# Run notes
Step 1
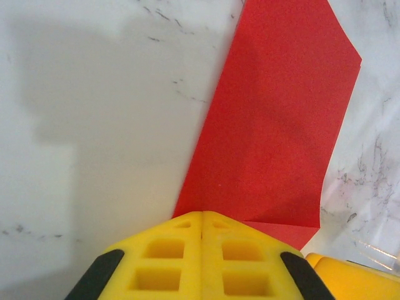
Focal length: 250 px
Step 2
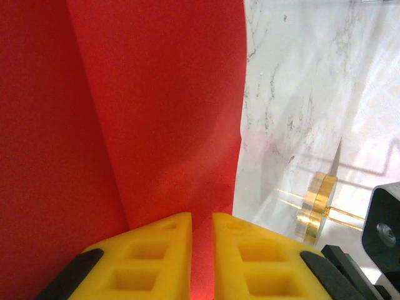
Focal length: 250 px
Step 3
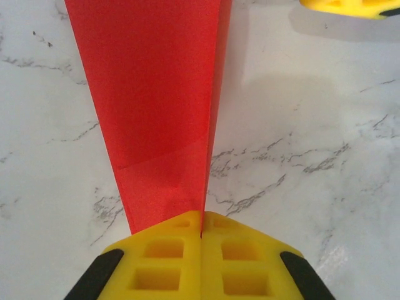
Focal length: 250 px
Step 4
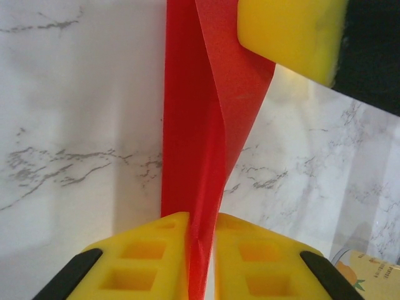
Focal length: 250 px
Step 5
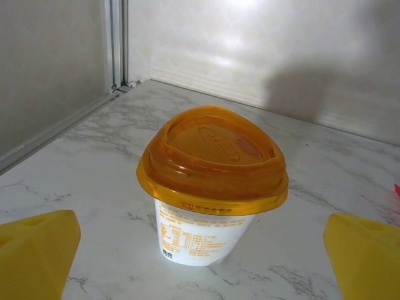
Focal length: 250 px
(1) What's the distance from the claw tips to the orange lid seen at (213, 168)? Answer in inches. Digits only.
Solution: 1.9
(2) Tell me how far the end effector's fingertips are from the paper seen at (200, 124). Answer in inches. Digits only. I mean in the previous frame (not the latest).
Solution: 1.5
